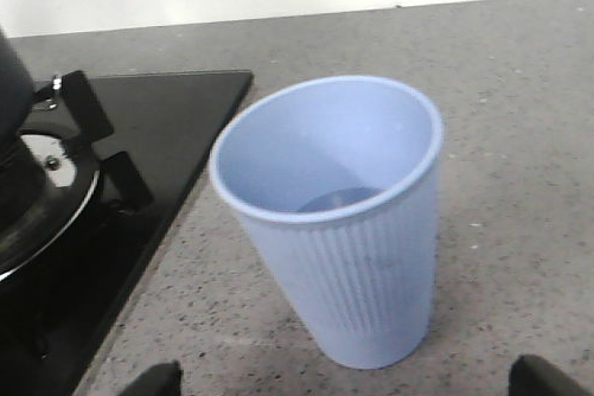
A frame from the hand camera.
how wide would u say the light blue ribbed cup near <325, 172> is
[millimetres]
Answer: 70 millimetres.
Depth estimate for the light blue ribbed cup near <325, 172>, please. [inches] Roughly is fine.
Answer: 10 inches.
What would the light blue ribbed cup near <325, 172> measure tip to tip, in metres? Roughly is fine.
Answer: 0.11 metres.
